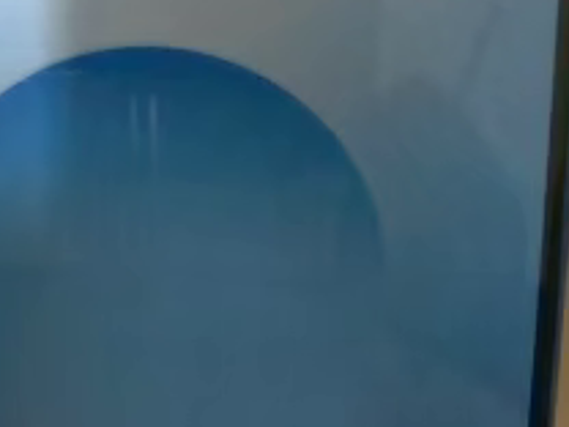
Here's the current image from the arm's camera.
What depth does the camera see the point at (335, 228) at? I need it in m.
About 0.083 m.

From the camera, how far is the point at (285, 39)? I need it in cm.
About 8.0 cm.

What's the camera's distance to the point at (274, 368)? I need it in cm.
About 8.5 cm.

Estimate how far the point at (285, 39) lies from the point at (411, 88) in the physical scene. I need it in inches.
About 0.5 in.

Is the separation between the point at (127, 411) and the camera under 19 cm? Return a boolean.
True

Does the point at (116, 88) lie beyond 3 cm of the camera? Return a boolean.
True

